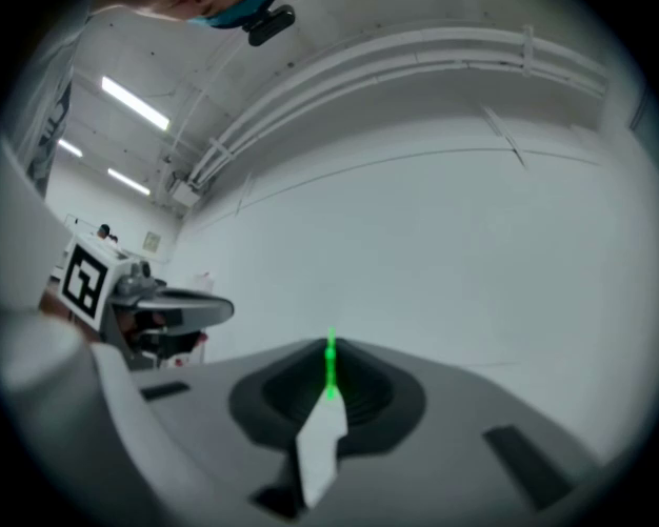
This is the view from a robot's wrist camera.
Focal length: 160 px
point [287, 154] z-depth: 146 centimetres
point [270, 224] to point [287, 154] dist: 90 centimetres
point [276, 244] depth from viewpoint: 108 centimetres
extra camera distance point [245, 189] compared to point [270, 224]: 51 centimetres
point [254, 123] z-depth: 121 centimetres
